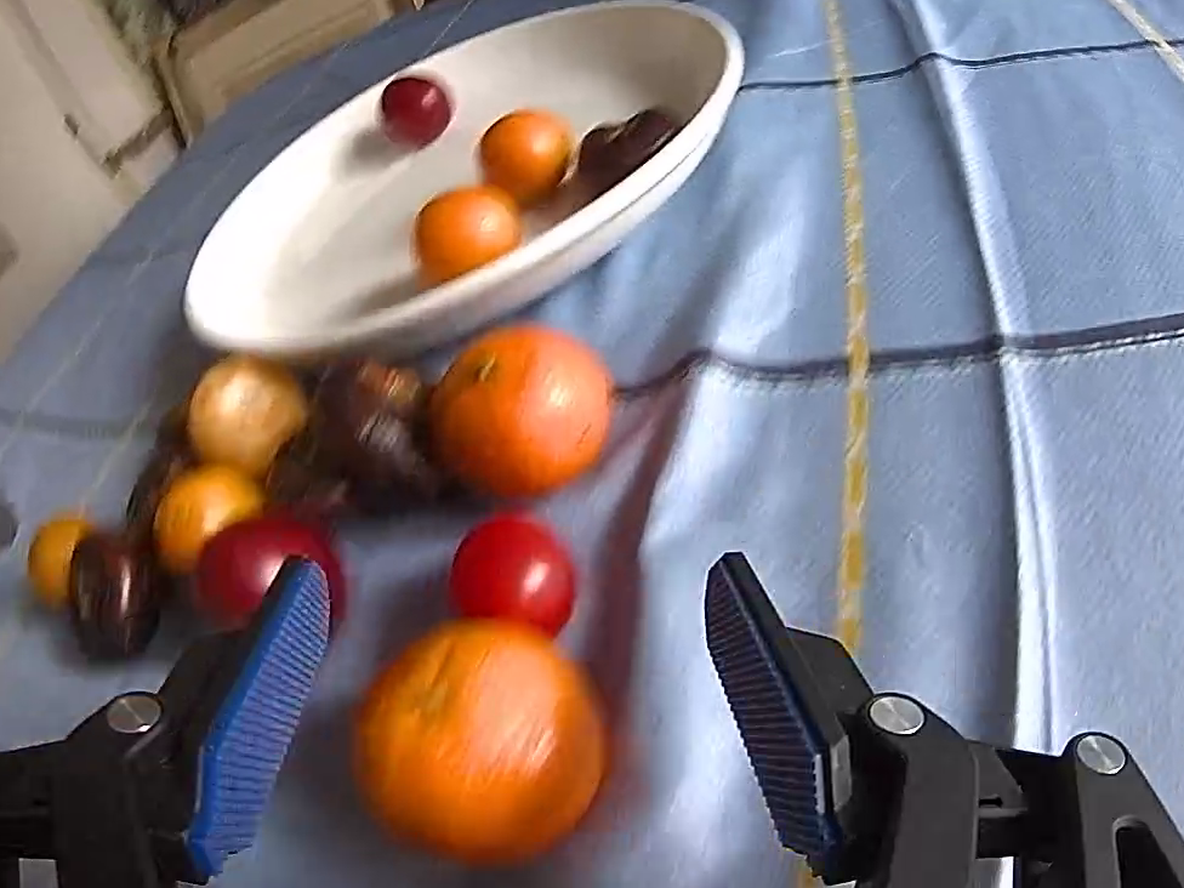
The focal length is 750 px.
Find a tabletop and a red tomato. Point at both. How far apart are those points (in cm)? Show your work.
Tabletop: at (1122, 402), depth: about 13.3 cm
Red tomato: at (512, 578), depth: about 15.1 cm
Difference across the image: about 14.7 cm
Depth difference = 15.1 - 13.3 = 1.8 cm
Straight-line distance = sqrt(difference across the image^2 + depth difference^2) = sqrt(14.7^2 + 1.8^2) = 14.8 cm
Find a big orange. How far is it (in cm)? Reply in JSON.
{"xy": [479, 738], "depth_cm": 11.3}
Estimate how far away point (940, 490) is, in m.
0.144
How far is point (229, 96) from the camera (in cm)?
142.3
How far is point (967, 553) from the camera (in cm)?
13.1
